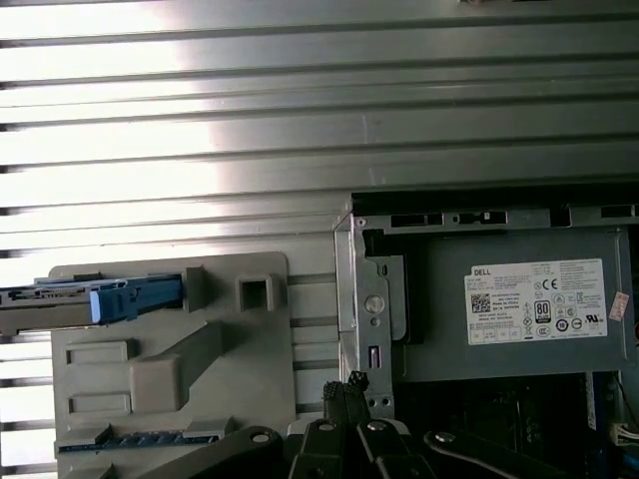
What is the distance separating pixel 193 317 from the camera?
1.170ft

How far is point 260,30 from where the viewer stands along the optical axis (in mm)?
370

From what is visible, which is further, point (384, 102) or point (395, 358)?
point (384, 102)

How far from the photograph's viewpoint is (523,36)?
0.38m

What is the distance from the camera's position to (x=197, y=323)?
0.36 metres

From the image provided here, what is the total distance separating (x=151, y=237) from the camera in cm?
36.6

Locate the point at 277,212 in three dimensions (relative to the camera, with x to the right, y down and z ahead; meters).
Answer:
(-0.040, -0.030, 0.368)

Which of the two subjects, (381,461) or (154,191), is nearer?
(381,461)

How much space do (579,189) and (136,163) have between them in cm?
35.0

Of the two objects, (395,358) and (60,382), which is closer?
(395,358)

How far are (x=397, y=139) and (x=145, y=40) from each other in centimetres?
25.6

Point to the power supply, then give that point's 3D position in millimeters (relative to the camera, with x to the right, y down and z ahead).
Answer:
(499,310), at (97, 36, 212)

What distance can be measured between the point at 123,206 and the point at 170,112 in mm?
98

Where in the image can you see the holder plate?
(260, 399)

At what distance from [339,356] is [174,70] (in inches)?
12.14

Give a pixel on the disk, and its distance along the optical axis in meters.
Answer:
(100,301), 0.202 meters

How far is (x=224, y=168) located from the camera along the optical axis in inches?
14.48

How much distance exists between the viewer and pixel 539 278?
0.21m

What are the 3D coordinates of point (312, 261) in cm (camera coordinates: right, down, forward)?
(-0.7, 1.7, 36.7)

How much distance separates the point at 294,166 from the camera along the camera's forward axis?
0.37 meters
